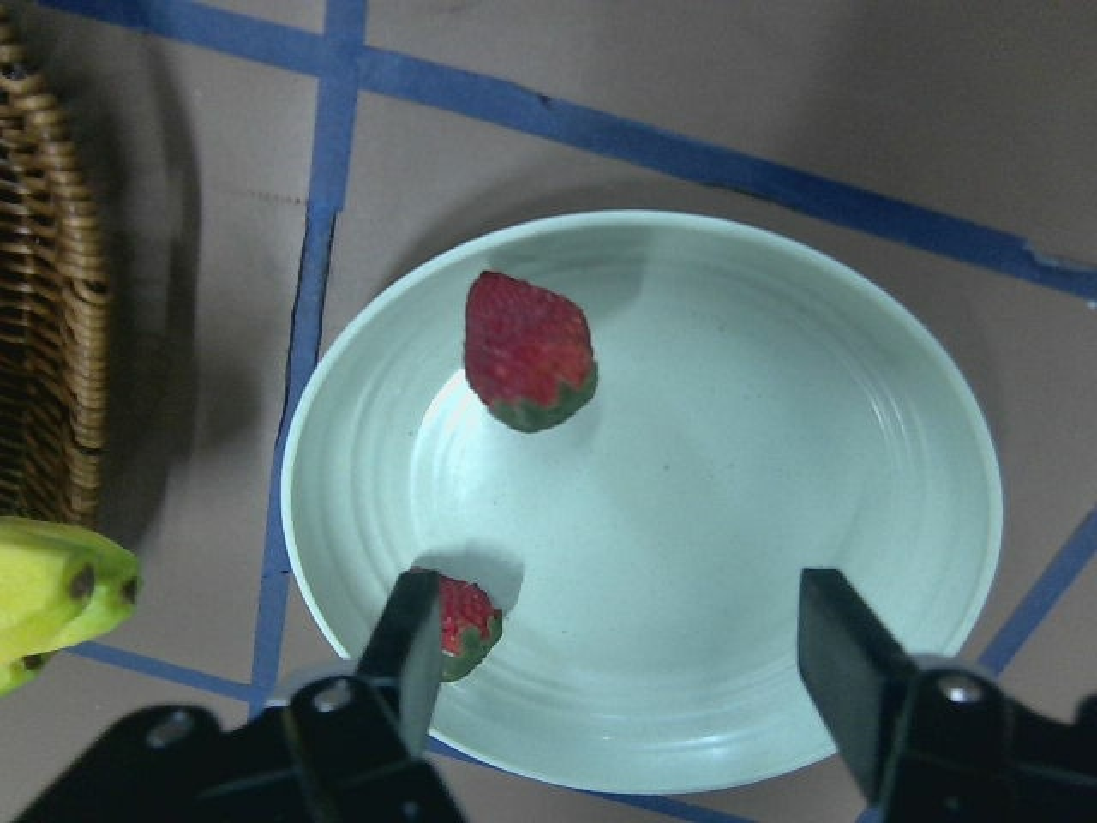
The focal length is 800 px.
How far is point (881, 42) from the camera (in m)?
0.180
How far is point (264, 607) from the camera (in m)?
0.286
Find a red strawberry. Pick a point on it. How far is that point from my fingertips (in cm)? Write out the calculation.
Where the fingertips would meet: pixel (619, 603), depth ≈ 15.9 cm
Red strawberry: pixel (532, 367), depth ≈ 18.9 cm
Forward = object depth - fingertip depth = 18.9 - 15.9 = 3.0 cm
Right of the fingertips ≈ -1.8 cm
Down from the fingertips ≈ -4.8 cm
Total distance = √(forward² + right² + down²) = √(3.0² + (-1.8)² + (-4.8)²) = 5.9 cm
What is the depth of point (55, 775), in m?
0.349
